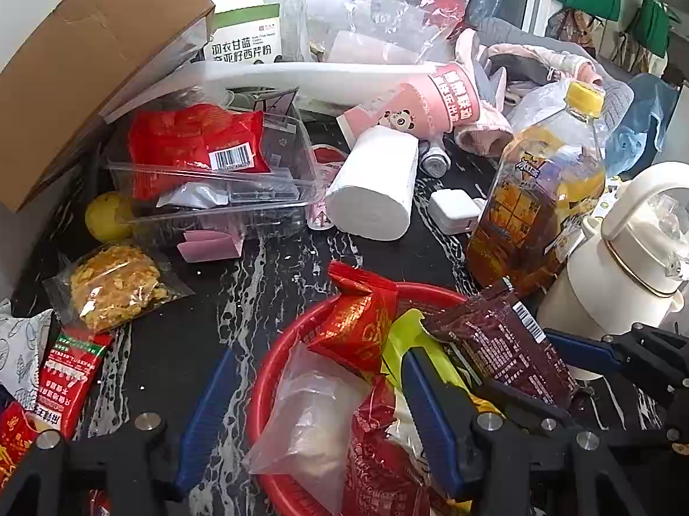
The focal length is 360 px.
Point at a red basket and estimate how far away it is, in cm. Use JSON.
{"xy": [305, 515], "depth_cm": 13.9}
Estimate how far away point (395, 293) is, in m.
0.212
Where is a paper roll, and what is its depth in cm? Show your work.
Location: (369, 199)
Edges: (339, 171), (412, 193)
Apparent span = √((412 - 339)² + (193 - 171)²) = 76 px
True span ≈ 7.3 cm
Depth = focal length × true span / apparent span = 360 × 7.3 / 76 = 34.6 cm
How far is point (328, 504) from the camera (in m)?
0.148
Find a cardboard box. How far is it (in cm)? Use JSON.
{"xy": [135, 19], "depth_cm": 18.2}
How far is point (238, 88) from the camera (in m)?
0.421
